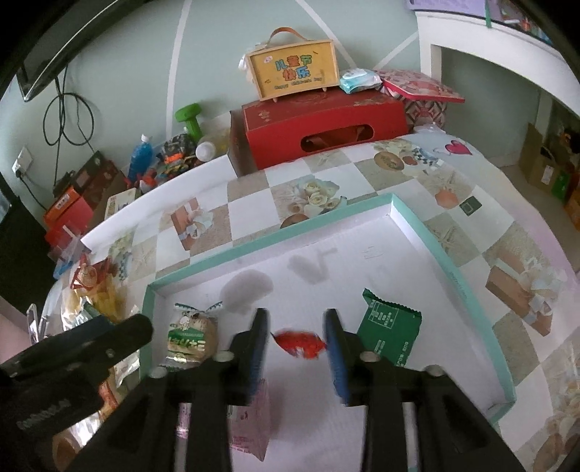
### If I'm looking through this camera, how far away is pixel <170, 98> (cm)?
42.7 centimetres

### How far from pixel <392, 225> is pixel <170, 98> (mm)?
627 millimetres

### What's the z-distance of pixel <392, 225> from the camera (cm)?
22.0 centimetres

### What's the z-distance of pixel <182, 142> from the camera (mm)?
477 millimetres

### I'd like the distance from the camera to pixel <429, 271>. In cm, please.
18.1 centimetres

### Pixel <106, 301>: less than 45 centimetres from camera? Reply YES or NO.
YES

